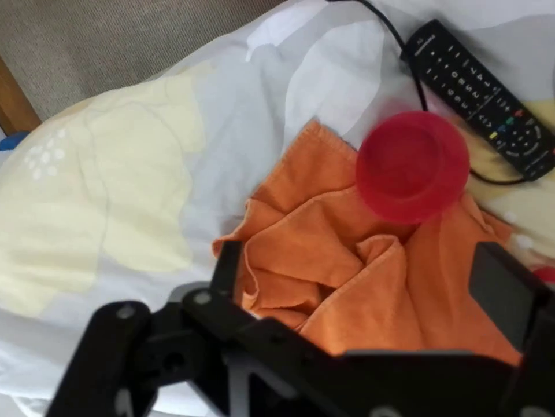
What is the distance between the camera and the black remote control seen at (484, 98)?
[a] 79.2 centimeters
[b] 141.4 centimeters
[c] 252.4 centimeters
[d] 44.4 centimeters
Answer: [d]
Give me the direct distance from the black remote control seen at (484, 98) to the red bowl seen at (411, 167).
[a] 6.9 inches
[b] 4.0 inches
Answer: [b]
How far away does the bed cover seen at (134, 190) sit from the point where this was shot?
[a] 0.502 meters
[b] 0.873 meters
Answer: [a]
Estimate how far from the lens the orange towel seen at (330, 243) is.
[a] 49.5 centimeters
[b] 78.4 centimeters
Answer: [a]
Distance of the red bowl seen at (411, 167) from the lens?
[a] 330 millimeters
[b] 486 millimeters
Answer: [b]
